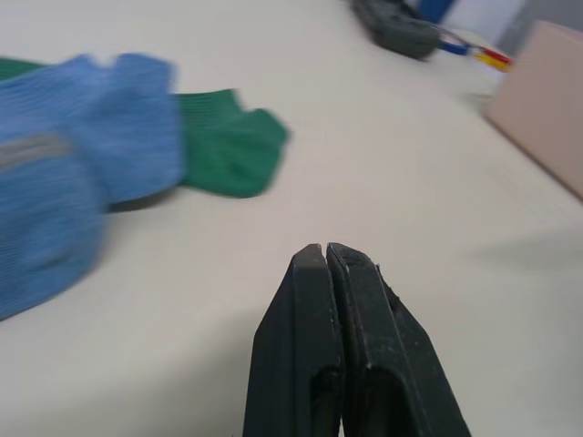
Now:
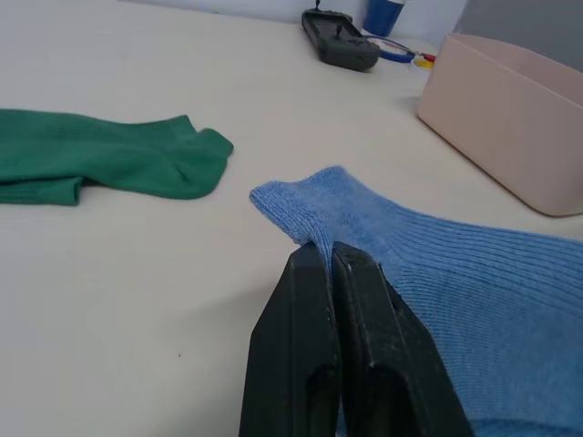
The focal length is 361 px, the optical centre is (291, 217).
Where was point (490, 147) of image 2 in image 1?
[580, 160]
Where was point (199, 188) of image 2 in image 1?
[251, 183]
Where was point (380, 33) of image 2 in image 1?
[434, 19]
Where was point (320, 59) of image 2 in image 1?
[373, 41]
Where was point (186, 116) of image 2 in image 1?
[234, 91]
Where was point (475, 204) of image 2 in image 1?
[562, 227]
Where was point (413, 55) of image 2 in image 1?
[467, 47]
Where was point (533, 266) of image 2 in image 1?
out of view
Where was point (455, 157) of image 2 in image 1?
[530, 167]
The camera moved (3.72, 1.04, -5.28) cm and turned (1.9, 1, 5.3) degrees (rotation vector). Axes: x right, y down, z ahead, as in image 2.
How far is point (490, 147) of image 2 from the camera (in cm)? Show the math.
Same point in image 1: (580, 160)
Lens distortion: small
Corrected for the turn = (580, 160) rotated by (-1.9, -1, -5.3) degrees = (562, 147)
Parallax in x = 562 − 490 = 72 px
Pixels from centre = 562 − 291 = 271 px
Depth = (focal length × move right − pixels from centre × move ahead) ÷ parallax = (361 × 3.72 − 271 × (-5.28)) ÷ 72 = (1342.92 − (-1430.88)) ÷ 72 = 2773.8 ÷ 72 = 38.5 cm
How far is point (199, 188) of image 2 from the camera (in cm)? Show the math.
Same point in image 1: (251, 183)
Lens distortion: small
Corrected for the turn = (251, 183) rotated by (-1.9, -1, -5.3) degrees = (242, 199)
Parallax in x = 242 − 199 = 43 px
Pixels from centre = 242 − 291 = -49 px
Depth = (focal length × move right − pixels from centre × move ahead) ÷ parallax = (361 × 3.72 − (-49) × (-5.28)) ÷ 43 = (1342.92 − 258.72) ÷ 43 = 1084.2 ÷ 43 = 25.2 cm
